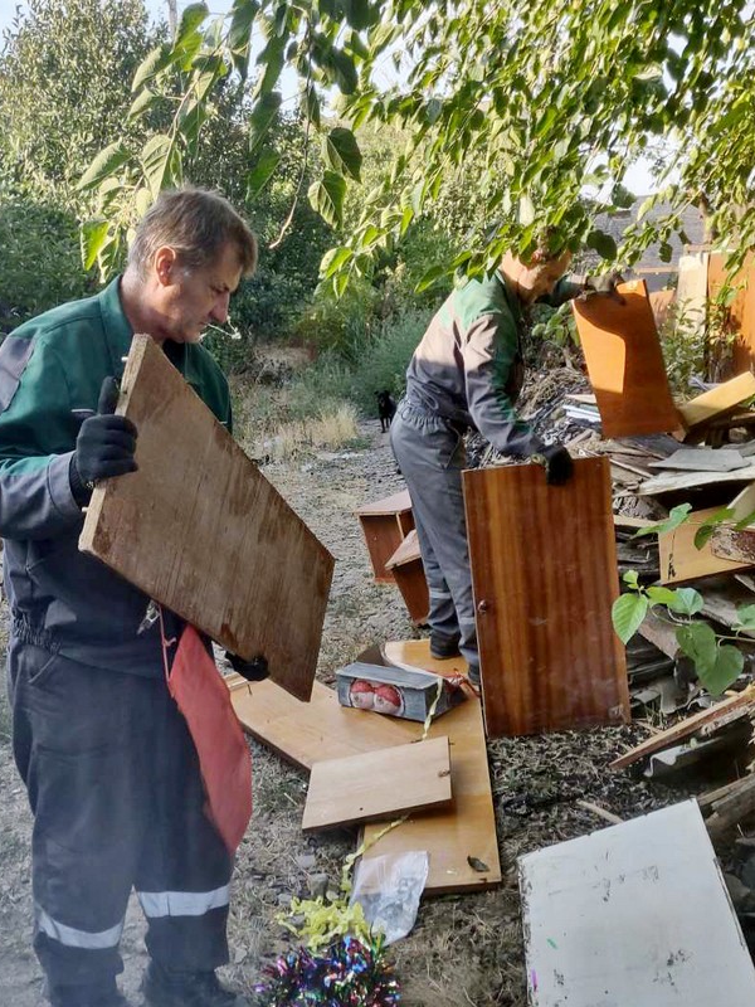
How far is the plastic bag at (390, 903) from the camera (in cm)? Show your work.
Edges: (390, 853), (390, 945)
Real span ≈ 29.0 cm
Span in the image = 945 - 853 = 92 px
Focal length ≈ 960 px
Distance = focal length * real span / span in the image = 960 * 29.0 / 92 = 302.6 cm
